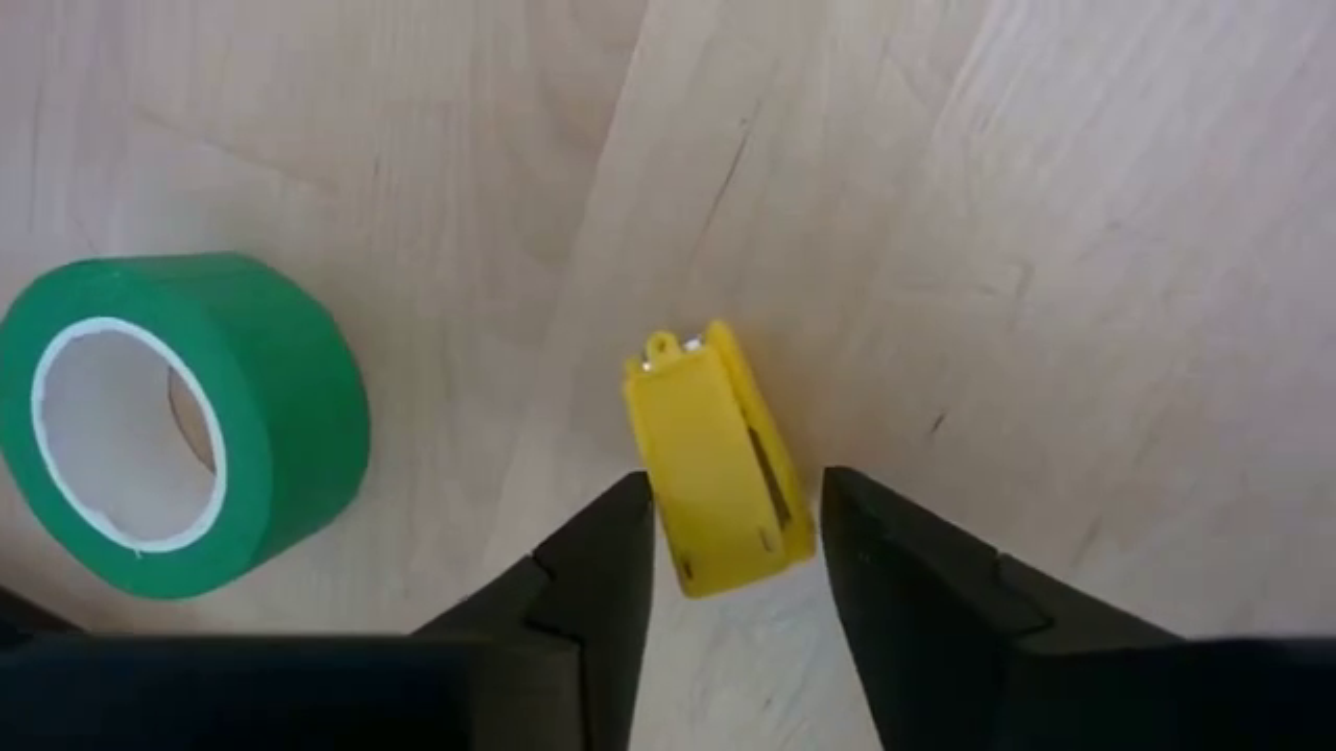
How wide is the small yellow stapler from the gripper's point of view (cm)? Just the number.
2.2
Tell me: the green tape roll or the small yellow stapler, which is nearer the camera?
small yellow stapler
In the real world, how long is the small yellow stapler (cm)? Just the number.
3.7
